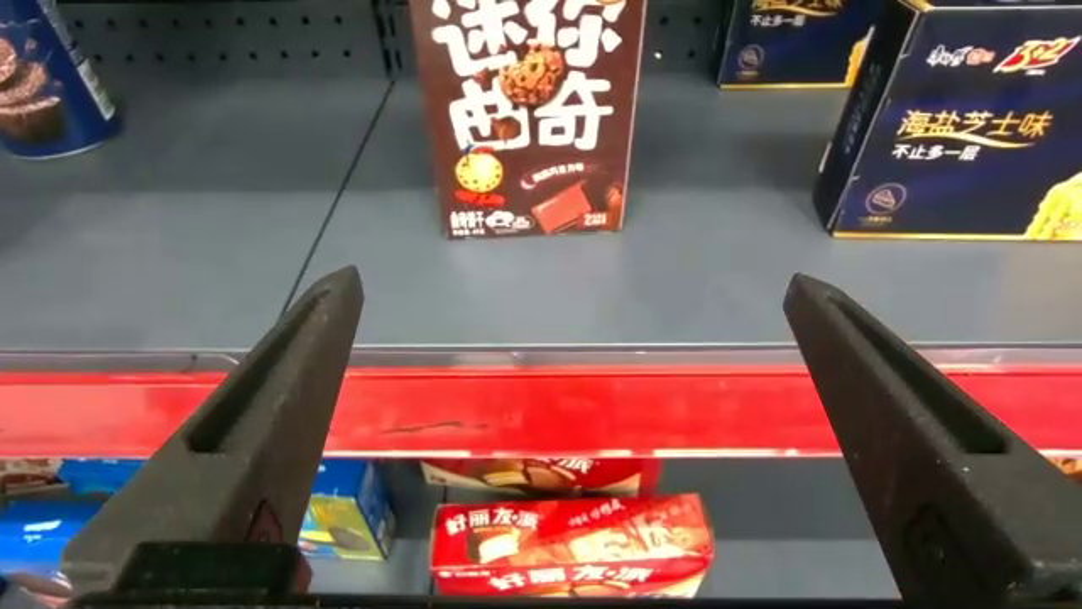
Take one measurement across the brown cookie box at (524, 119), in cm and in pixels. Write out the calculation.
Physical span ≈ 8.9 cm
Edges: (428, 119), (633, 119)
Span in the image = 633 - 428 = 205 px
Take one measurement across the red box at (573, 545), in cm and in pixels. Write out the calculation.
Physical span ≈ 24.5 cm
Edges: (431, 545), (714, 545)
Span in the image = 714 - 431 = 283 px
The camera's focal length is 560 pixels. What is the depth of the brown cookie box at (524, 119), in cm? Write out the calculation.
Distance = focal length × physical span / span in the image = 560 × 8.9 / 205 = 24.3 cm
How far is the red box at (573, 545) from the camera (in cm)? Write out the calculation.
Distance = focal length × physical span / span in the image = 560 × 24.5 / 283 = 48.5 cm
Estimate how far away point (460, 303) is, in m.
0.25
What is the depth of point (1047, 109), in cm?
23.1
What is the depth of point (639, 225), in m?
0.29
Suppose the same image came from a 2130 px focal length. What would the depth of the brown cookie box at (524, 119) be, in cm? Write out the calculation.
Distance = focal length × physical span / span in the image = 2130 × 8.9 / 205 = 92.5 cm
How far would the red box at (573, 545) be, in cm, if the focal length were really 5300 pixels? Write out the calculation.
Distance = focal length × physical span / span in the image = 5300 × 24.5 / 283 = 458.8 cm
